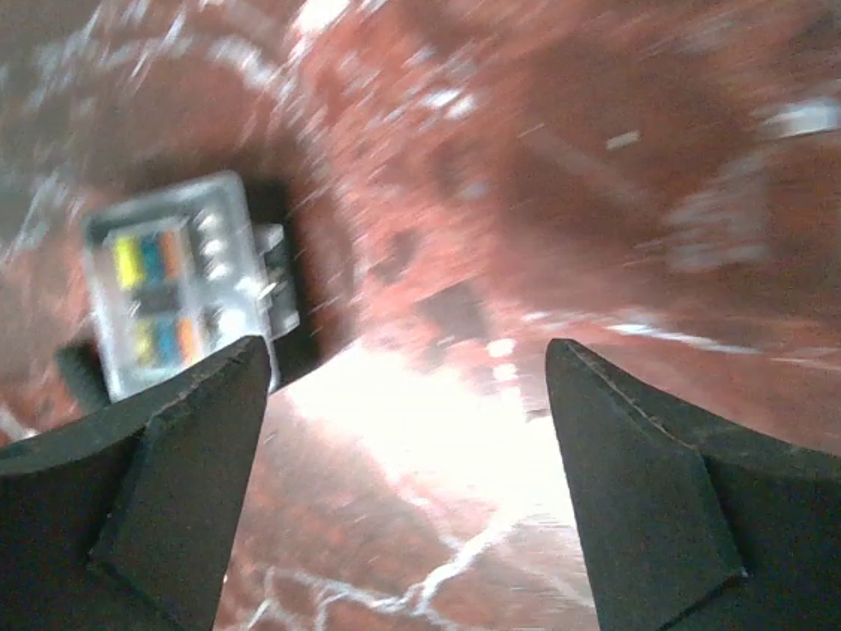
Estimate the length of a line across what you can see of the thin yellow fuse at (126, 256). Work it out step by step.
Real span ≈ 2.2 cm
Edges: (122, 235), (133, 286)
Span in the image = sqrt((133 - 122)^2 + (286 - 235)^2) = 52 px
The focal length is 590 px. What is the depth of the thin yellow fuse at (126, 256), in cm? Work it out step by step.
Depth = focal length * real span / span in the image = 590 * 2.2 / 52 = 25.0 cm
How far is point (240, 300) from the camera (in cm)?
21.8
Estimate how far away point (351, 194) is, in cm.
23.2
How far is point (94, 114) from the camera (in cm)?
28.1
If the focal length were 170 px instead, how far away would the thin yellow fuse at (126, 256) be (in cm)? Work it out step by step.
Depth = focal length * real span / span in the image = 170 * 2.2 / 52 = 7.2 cm
